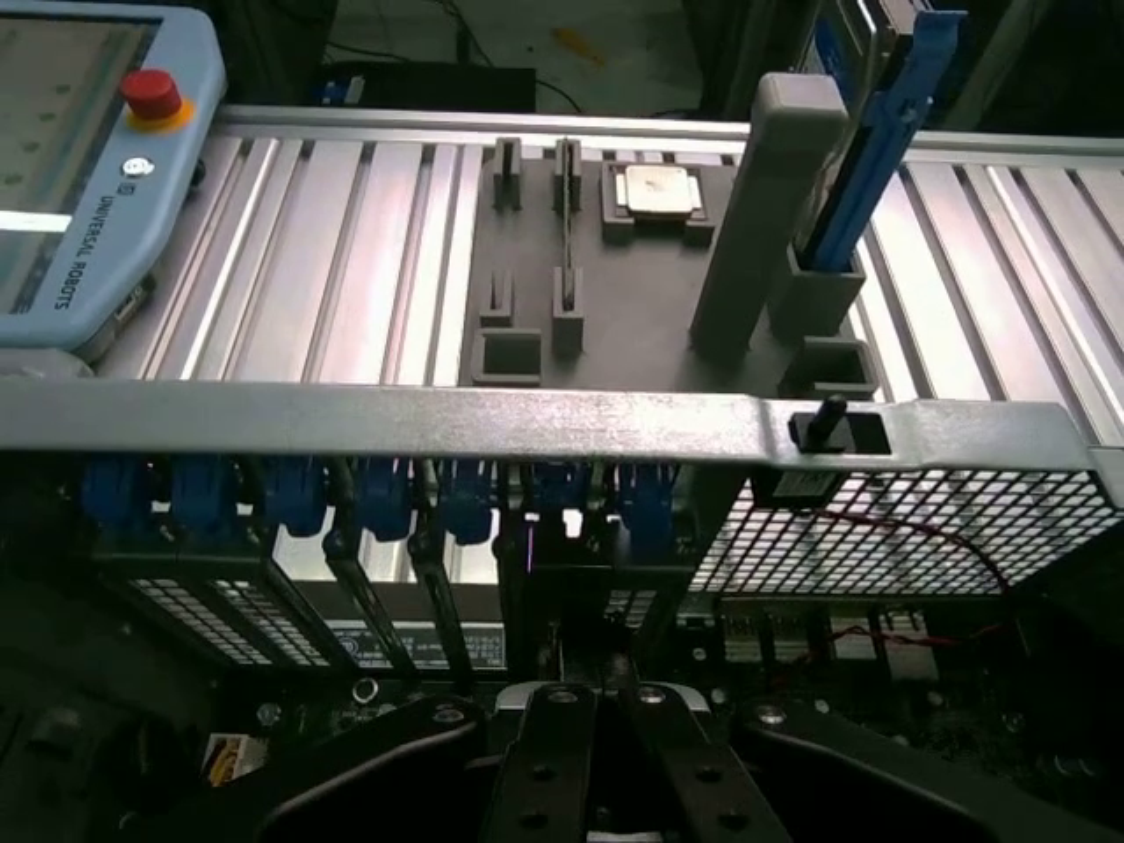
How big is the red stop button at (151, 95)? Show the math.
True size ≈ 3.1 cm
Endpoints: (142, 70), (161, 121)
Size in pixels = √((161 - 142)² + (121 - 70)²) = 54 px
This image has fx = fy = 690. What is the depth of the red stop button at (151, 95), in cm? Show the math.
Depth = focal length × true size / size in pixels = 690 × 3.1 / 54 = 39.6 cm
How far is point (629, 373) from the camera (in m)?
0.353
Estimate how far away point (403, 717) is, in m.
0.098
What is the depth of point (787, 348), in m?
0.366
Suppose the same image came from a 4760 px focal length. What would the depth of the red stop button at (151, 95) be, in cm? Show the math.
Depth = focal length × true size / size in pixels = 4760 × 3.1 / 54 = 273.3 cm
